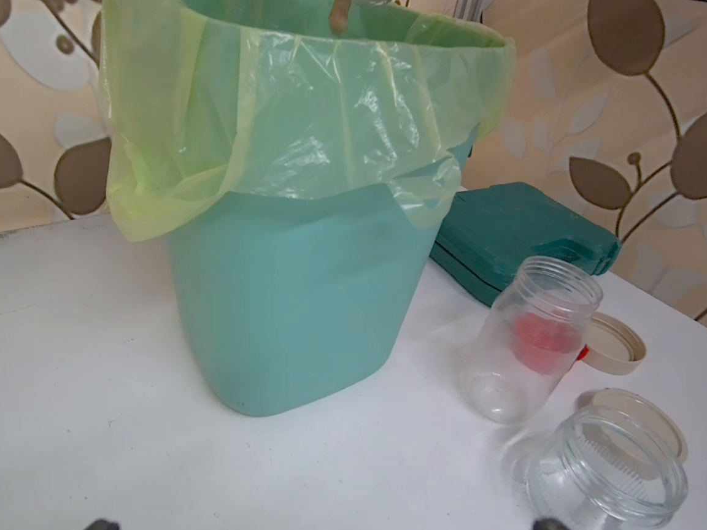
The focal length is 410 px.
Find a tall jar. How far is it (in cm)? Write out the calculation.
Position in the image: (526, 348)
Endpoints: (480, 412), (576, 267)
Span in the image = sqrt((576 - 480)^2 + (412 - 267)^2) = 174 px
Physical span: about 14.0 cm
Distance = focal length * physical span / span in the image = 410 * 14.0 / 174 = 33.0 cm
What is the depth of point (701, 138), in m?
0.55
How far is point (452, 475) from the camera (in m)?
0.33
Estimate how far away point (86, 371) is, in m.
0.35
